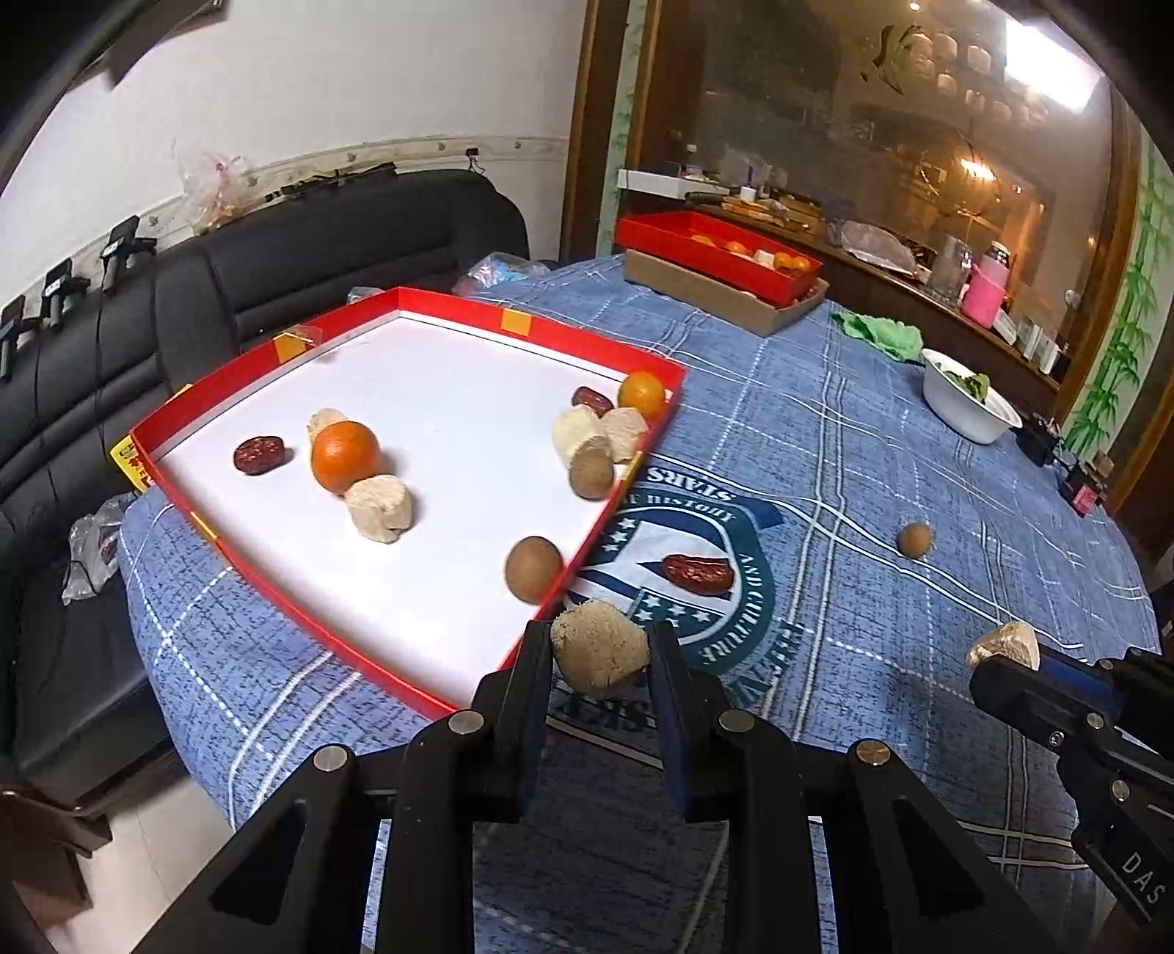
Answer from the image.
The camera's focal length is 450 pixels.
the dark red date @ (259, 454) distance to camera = 18.4 cm.
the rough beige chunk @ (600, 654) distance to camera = 11.4 cm.
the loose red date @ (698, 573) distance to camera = 18.8 cm.
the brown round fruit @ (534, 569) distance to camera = 16.7 cm.
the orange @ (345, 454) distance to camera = 17.6 cm.
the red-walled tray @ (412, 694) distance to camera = 12.3 cm.
